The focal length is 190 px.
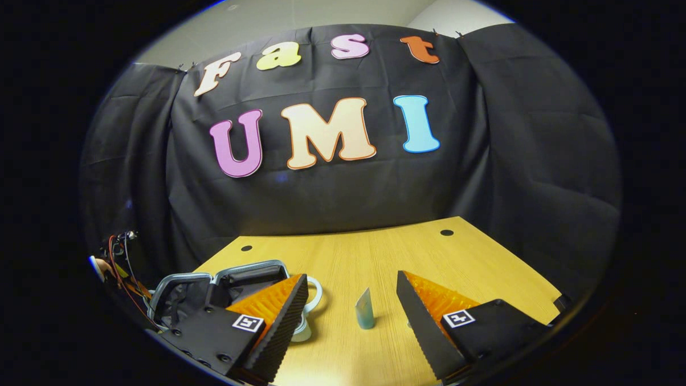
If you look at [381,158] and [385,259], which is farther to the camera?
[381,158]

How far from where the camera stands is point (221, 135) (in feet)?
2.27

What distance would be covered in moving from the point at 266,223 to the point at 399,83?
97.6 cm

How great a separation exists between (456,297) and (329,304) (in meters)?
0.40

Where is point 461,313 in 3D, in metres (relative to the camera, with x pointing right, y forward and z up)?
(0.062, 0.060, -0.072)

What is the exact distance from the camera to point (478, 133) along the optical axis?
0.69m

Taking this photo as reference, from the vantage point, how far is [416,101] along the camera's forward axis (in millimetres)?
676

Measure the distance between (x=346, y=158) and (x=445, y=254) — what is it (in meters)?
0.56

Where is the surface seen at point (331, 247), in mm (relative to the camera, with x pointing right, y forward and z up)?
(-47, 687, -244)

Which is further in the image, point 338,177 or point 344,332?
point 338,177

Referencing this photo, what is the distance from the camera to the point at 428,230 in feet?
2.30

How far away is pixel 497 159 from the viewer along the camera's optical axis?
2.241 ft

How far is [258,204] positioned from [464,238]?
2.933 ft

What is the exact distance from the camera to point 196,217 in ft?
2.61

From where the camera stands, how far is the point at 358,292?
1.373ft

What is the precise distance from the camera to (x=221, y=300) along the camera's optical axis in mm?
320
